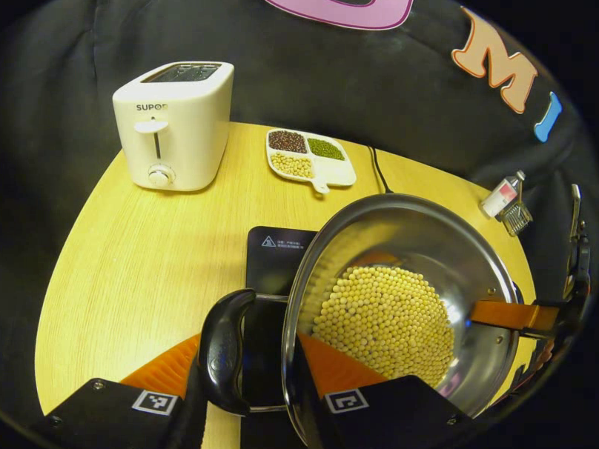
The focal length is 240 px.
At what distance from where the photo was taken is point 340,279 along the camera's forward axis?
0.679 ft

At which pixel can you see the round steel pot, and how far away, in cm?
[407,242], 22.6 cm

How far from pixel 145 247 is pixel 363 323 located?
23.6cm

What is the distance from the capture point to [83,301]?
153 mm

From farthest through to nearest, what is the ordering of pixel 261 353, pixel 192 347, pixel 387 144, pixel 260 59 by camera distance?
pixel 387 144 > pixel 260 59 > pixel 261 353 > pixel 192 347

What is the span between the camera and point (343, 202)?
1.165ft

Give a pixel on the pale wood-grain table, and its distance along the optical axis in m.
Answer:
(133, 257), 0.204 m

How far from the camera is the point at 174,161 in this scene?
230mm

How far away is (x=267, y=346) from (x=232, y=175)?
0.258m

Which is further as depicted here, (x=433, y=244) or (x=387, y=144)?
(x=387, y=144)

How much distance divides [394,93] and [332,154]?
0.205m

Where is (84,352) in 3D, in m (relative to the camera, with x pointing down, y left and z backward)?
(0.142, 0.198, -0.121)

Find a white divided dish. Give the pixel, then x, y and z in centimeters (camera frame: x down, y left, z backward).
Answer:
[330, 174], at (-9.1, -5.1, -37.3)

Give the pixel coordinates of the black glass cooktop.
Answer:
(272, 257)

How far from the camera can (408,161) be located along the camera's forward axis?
52.6 cm

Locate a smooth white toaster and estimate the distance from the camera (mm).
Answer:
[173,127], 195 mm

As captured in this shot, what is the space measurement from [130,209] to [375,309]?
0.993 feet

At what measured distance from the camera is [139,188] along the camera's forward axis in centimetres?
26.1

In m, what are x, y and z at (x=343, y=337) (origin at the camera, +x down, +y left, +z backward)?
(0.103, -0.040, -0.172)

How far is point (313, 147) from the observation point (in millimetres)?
411

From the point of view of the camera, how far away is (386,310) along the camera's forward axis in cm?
20.0

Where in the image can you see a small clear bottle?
(502, 197)

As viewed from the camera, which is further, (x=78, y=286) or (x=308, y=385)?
(x=78, y=286)
